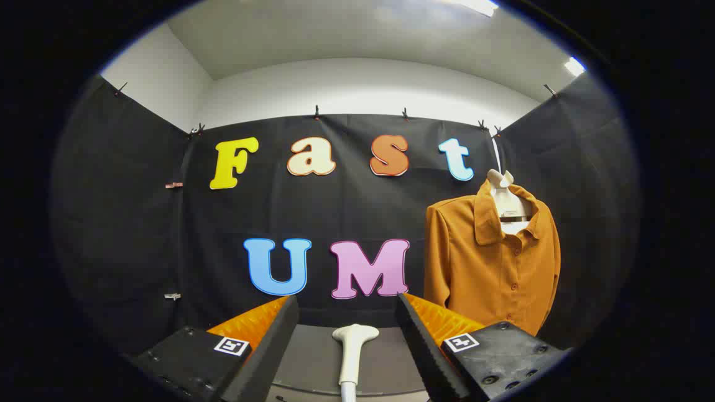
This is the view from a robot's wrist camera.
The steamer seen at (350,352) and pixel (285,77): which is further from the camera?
pixel (285,77)
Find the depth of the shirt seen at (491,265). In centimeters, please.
35.7 centimeters
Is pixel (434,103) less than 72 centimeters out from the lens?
no
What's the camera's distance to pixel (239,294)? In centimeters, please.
78.7 centimeters
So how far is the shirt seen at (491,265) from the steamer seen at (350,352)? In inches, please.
14.8 inches
